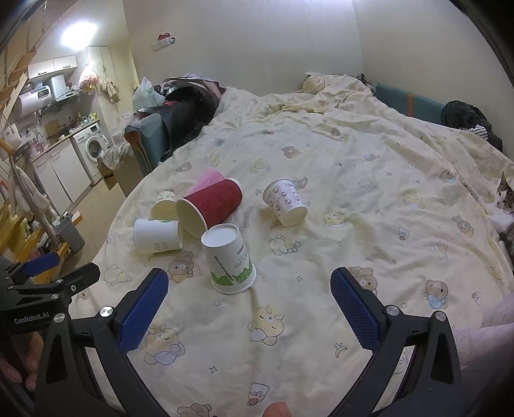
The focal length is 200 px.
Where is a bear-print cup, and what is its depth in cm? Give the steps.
Location: (285, 201)
Opposite edges: (271, 182), (301, 221)
Span in pixels = sqrt((301 - 271)^2 + (221 - 182)^2) = 49 px
Physical span ≈ 9.0 cm
Depth = focal length * physical span / span in pixels = 200 * 9.0 / 49 = 36.7 cm
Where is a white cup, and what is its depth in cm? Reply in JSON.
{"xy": [157, 235], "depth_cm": 31.2}
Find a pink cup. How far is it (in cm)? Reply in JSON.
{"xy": [207, 179], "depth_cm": 42.4}
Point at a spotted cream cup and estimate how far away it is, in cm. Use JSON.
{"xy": [164, 204], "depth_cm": 36.3}
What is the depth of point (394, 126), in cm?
57.8
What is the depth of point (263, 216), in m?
0.389
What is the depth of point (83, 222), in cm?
144.4
